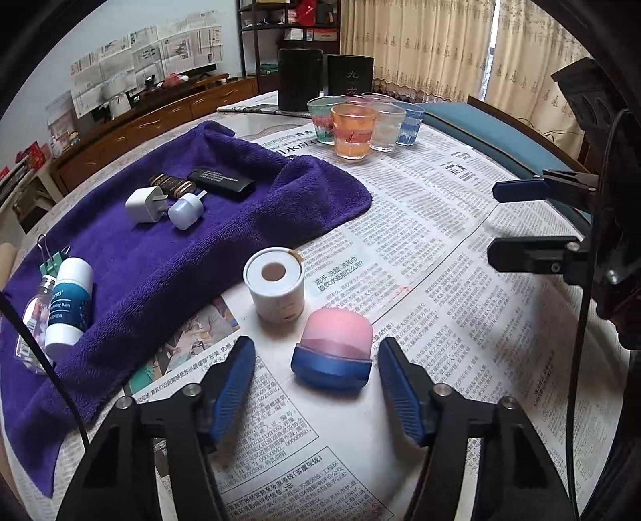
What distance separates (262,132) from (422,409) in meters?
0.360

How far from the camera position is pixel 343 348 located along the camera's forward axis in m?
0.104

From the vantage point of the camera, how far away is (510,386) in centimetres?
10.3

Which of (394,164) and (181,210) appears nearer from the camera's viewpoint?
(181,210)

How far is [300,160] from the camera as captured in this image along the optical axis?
157 mm

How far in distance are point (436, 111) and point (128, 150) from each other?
1.973 meters

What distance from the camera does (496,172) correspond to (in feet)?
0.833

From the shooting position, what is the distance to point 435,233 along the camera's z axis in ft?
0.569

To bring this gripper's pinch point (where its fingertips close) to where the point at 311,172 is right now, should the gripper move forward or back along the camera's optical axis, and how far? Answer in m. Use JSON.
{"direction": "forward", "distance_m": 0.021}

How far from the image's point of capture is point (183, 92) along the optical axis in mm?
1273

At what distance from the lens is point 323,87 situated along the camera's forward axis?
1.094 feet

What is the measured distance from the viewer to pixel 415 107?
25.3 centimetres

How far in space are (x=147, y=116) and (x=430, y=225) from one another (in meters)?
2.040

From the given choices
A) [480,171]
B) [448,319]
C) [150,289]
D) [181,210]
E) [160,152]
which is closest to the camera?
[150,289]

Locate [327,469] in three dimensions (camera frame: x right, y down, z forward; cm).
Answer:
(0.5, 8.7, 8.8)

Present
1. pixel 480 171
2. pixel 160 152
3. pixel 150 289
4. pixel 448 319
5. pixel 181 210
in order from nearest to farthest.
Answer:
pixel 150 289, pixel 448 319, pixel 181 210, pixel 160 152, pixel 480 171

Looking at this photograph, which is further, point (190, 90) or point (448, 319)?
point (190, 90)

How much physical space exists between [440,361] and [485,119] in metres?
1.122

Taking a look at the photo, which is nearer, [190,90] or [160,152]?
[160,152]

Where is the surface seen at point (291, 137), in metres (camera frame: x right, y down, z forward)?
(-0.033, -0.183, 0.281)

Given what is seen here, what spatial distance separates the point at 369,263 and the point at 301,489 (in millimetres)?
136

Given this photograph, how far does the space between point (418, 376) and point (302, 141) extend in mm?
285

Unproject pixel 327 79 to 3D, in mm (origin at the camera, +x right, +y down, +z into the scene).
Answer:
(19, -337, 315)

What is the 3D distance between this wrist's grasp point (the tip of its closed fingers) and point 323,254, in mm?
60

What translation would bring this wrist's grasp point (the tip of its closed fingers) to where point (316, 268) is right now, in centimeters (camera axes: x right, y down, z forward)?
(0.0, -4.1, 2.4)

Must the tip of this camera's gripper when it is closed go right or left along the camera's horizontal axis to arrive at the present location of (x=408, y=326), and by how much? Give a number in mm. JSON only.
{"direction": "right", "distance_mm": 52}

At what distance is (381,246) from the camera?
0.542 feet
